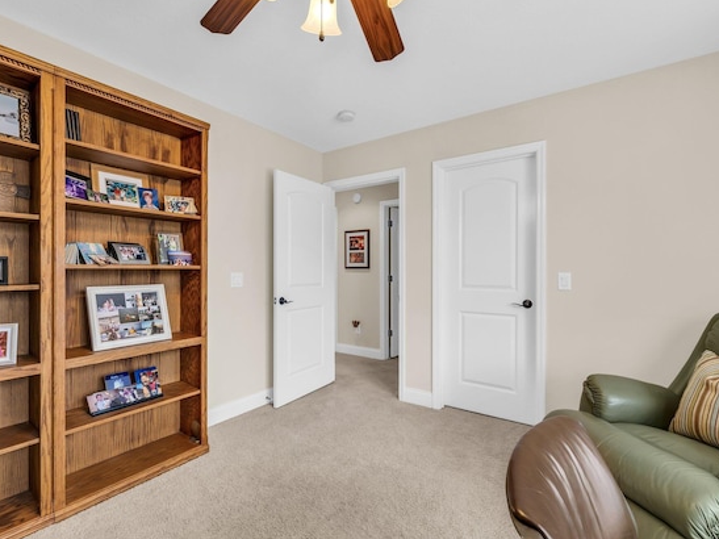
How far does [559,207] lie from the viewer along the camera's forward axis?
2.67m

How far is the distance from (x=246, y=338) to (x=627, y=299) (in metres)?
2.76

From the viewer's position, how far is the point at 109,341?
1.93 m

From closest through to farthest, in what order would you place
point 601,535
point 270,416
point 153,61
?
point 601,535
point 153,61
point 270,416

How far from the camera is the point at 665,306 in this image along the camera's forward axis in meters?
2.34

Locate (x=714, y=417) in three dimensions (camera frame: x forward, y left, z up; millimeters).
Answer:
(1535, -1413, -593)

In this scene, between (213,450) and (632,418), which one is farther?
(213,450)

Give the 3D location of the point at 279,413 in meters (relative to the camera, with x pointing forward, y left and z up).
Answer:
(2.94, 0.67, -1.19)

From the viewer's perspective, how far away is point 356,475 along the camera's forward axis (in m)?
2.08

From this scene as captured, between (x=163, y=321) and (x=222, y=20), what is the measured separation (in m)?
1.69

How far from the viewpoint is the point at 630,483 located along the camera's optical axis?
1231 mm

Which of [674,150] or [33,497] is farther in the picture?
[674,150]

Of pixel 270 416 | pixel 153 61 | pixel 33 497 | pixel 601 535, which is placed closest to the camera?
pixel 601 535

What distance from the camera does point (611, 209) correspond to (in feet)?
8.22

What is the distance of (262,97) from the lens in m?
2.63

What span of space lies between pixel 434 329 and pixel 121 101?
2713 millimetres

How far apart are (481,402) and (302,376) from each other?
5.13 ft

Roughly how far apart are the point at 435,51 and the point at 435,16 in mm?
310

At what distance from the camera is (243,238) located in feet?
9.70

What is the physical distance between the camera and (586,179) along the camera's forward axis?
102 inches

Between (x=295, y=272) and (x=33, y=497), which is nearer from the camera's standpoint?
(x=33, y=497)

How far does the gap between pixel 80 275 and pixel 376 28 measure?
79.5 inches

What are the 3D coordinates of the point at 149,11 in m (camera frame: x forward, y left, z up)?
(1.73, 1.04, 1.27)
